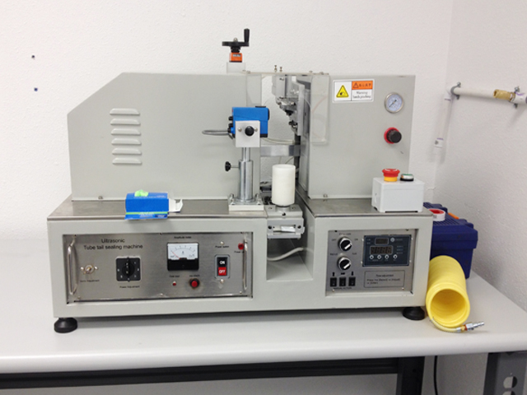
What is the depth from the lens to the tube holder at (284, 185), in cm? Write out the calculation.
Edges: (283, 164), (282, 207)
Real size across the line of sight ≈ 9.3 cm
Size in pixels = √((283 - 282)² + (207 - 164)²) = 43 px
Focal length ≈ 530 px
Depth = focal length · real size / size in pixels = 530 · 9.3 / 43 = 114.6 cm
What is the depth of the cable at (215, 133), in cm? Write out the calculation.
Edges: (202, 132), (229, 132)
Real size across the line of sight ≈ 5.7 cm
Size in pixels = 229 - 202 = 27 px
Depth = focal length · real size / size in pixels = 530 · 5.7 / 27 = 111.9 cm
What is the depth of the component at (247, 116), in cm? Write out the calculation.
Edges: (231, 119), (269, 119)
Real size across the line of sight ≈ 7.9 cm
Size in pixels = 269 - 231 = 38 px
Depth = focal length · real size / size in pixels = 530 · 7.9 / 38 = 110.2 cm
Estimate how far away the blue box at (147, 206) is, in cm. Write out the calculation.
Edges: (125, 205), (168, 203)
Real size across the line of sight ≈ 9.1 cm
Size in pixels = √((168 - 125)² + (205 - 203)²) = 43 px
Depth = focal length · real size / size in pixels = 530 · 9.1 / 43 = 112.2 cm
